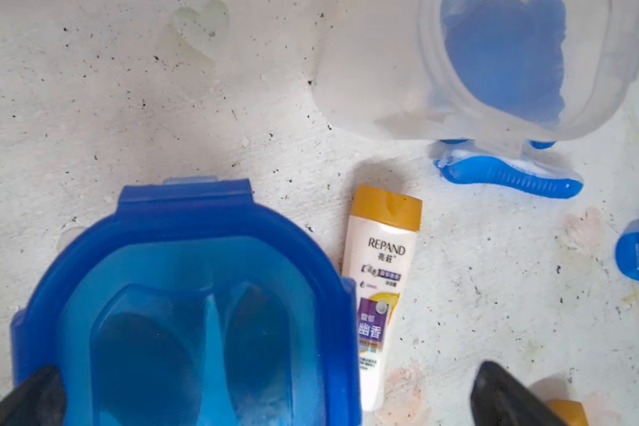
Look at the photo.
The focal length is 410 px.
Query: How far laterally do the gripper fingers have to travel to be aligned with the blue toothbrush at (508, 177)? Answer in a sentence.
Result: The left/right displacement of the blue toothbrush at (508, 177) relative to the tool tip is 6.3 inches to the right.
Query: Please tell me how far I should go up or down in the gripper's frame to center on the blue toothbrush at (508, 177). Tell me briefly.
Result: Shift 2.0 inches down.
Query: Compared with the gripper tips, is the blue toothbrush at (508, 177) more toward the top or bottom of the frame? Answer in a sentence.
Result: The blue toothbrush at (508, 177) is nearer the top of the frame than the gripper tips.
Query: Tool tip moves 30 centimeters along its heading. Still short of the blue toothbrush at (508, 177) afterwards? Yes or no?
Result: No
